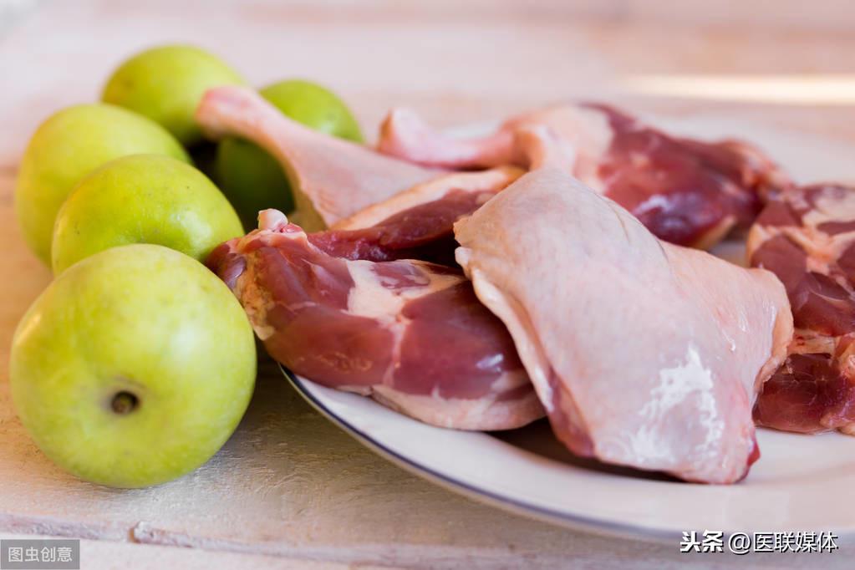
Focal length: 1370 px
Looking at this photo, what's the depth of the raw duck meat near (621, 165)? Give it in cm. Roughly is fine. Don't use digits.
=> Fifty-four centimetres.
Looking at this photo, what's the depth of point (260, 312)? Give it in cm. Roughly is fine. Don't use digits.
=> Forty-two centimetres.
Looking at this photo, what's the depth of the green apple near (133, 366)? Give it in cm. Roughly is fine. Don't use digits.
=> Thirty-eight centimetres.
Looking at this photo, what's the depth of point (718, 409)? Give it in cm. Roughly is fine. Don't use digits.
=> Thirty-nine centimetres.
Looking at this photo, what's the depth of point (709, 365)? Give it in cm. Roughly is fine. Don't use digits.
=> Forty centimetres.
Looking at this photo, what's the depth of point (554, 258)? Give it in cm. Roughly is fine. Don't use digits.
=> Forty-one centimetres.
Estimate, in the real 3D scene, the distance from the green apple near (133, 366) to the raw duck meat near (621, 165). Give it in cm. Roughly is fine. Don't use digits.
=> Twenty-four centimetres.
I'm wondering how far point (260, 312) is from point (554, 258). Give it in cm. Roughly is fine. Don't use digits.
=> Nine centimetres.
